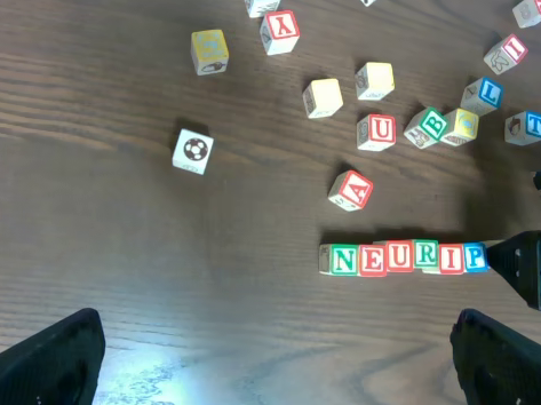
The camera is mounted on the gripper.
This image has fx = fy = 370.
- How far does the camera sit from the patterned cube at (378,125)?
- 38.8cm.
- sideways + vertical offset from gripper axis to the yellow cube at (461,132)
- 20.8cm to the right / 4.1cm down.
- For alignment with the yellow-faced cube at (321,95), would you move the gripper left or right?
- Right.
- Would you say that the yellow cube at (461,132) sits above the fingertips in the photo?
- Yes.
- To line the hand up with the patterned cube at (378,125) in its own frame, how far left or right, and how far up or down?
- 10.8cm to the right / 2.8cm down.
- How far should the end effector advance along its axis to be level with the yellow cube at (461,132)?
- 33.4cm.
